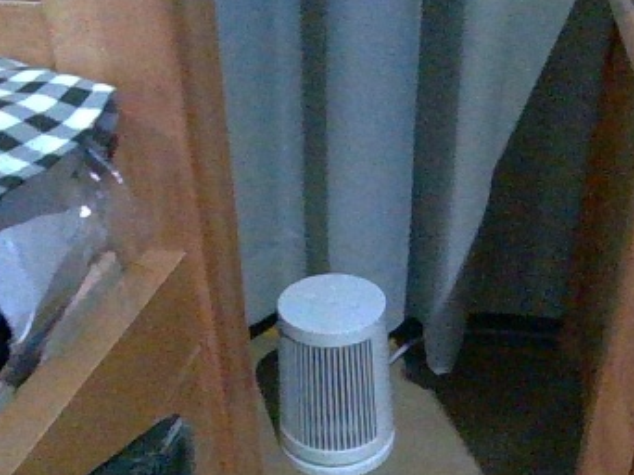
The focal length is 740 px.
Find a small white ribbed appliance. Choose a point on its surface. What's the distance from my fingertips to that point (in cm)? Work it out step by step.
Where the fingertips would meet: at (483, 449), depth: about 10.2 cm
Small white ribbed appliance: at (334, 359), depth: about 76.1 cm
Ahead = object depth - fingertip depth = 76.1 - 10.2 = 65.9 cm
Right of the fingertips: about -9.5 cm
Down from the fingertips: about 4.6 cm
Straight-line distance = sqrt(ahead^2 + right^2 + down^2) = sqrt(65.9^2 + (-9.5)^2 + 4.6^2) = 66.7 cm
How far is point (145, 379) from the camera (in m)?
0.354
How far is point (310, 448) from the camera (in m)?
0.819
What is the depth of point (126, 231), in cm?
37.4
